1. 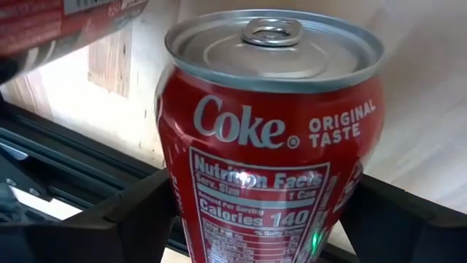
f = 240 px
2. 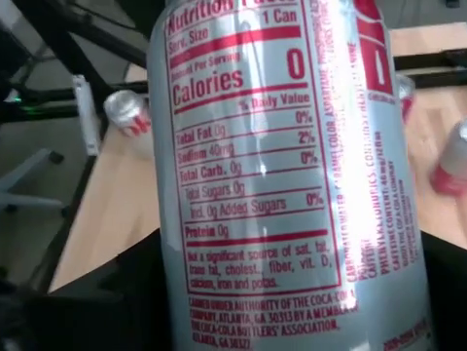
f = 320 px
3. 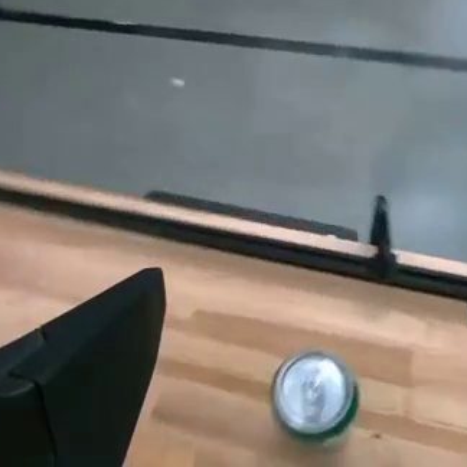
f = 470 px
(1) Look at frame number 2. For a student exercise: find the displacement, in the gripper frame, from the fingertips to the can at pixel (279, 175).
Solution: It needs 8 millimetres to the left, 33 millimetres up and 36 millimetres back.
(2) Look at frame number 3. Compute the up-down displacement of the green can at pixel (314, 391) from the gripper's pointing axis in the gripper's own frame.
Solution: A correction of 180 millimetres down.
